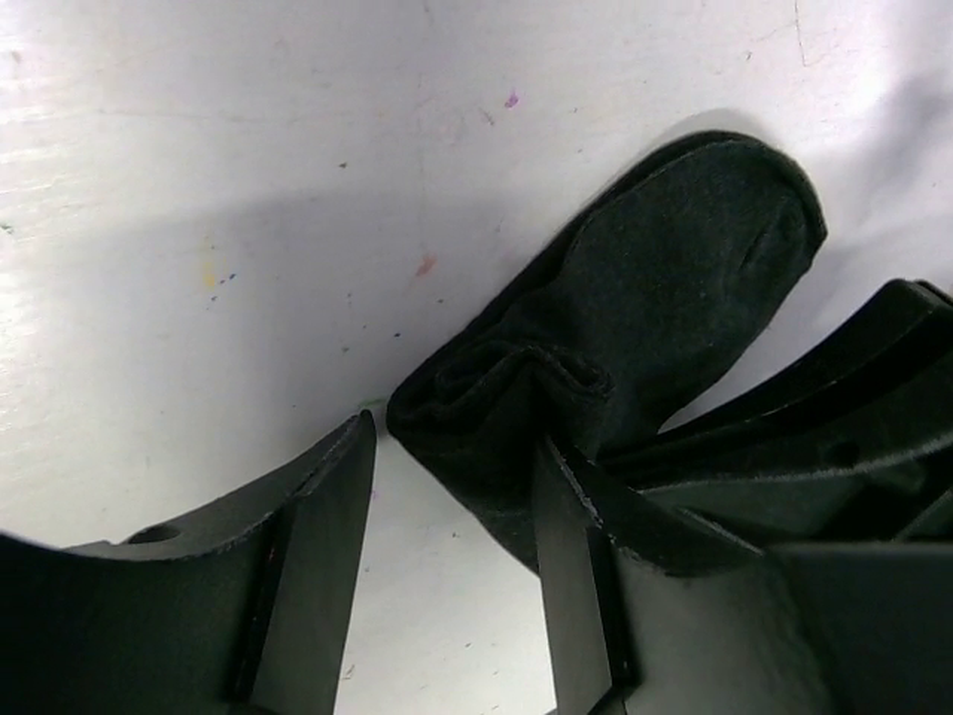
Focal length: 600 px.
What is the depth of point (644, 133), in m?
0.15
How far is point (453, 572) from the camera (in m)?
0.20
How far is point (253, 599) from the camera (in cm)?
7.2
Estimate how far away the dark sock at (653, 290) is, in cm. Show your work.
Physical size ≈ 13.6 cm
Opposite edges: (452, 492), (786, 158)
Size in the image = √((786 - 452)² + (492 - 158)²) = 472 px
Distance = focal length × physical size / size in the image = 600 × 13.6 / 472 = 17.3 cm
